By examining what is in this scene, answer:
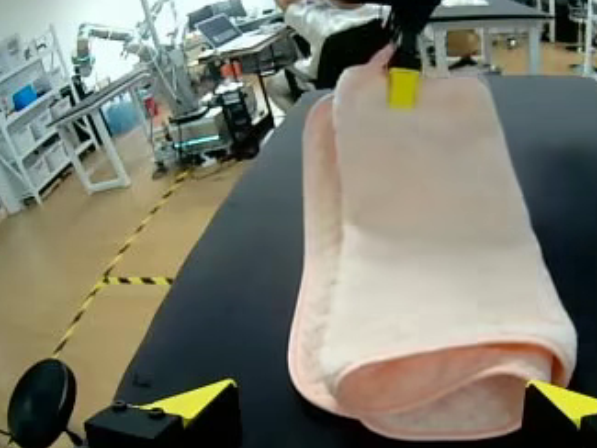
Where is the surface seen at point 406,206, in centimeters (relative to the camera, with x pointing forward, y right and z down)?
(31.1, 8.9, -1.5)

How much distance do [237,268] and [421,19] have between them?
1.026ft

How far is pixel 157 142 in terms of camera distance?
2.936 m

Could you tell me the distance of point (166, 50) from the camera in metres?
2.473

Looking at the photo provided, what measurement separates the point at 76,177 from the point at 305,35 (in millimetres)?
2906

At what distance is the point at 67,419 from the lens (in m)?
0.841

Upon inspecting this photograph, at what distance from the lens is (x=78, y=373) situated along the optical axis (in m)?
1.397

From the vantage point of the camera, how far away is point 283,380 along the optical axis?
11.58 inches

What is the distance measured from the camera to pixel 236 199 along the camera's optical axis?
0.554m

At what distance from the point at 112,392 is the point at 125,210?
4.694 feet

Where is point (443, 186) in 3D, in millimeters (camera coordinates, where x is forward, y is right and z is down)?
(307, 120, -32)

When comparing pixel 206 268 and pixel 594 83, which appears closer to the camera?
pixel 206 268

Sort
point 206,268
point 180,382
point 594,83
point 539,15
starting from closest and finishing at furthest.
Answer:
point 180,382 → point 206,268 → point 594,83 → point 539,15

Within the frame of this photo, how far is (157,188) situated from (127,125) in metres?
1.947

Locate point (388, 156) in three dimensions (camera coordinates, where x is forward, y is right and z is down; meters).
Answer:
(0.322, 0.075, -0.058)

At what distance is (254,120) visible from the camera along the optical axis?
2.599 m

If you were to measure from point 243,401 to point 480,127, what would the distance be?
1.011 feet

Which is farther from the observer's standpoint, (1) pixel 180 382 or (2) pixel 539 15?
(2) pixel 539 15

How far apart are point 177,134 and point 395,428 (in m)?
2.624

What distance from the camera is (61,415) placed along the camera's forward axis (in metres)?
0.829

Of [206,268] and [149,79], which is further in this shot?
[149,79]

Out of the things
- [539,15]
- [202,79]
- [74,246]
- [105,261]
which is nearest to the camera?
[539,15]

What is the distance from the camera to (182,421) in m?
0.080
